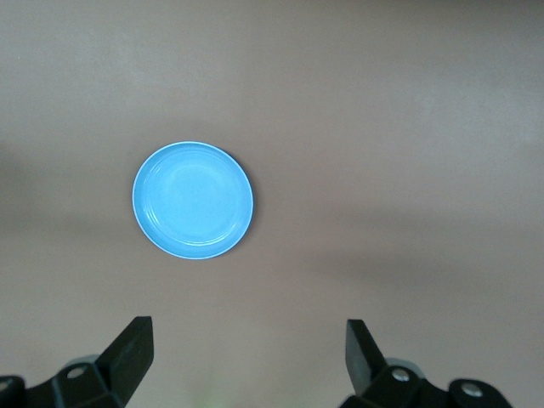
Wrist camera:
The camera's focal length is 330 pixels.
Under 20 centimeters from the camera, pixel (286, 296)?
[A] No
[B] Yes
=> [A]
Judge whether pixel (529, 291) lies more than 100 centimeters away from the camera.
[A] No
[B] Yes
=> [A]
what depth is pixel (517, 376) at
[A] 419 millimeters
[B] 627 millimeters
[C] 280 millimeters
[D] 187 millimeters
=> [B]
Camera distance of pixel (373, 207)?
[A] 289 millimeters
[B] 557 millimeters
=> [B]
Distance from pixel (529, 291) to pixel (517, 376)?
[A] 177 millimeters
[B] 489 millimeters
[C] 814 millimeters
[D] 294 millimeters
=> [A]
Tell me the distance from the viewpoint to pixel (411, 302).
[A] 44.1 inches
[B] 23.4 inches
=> [B]
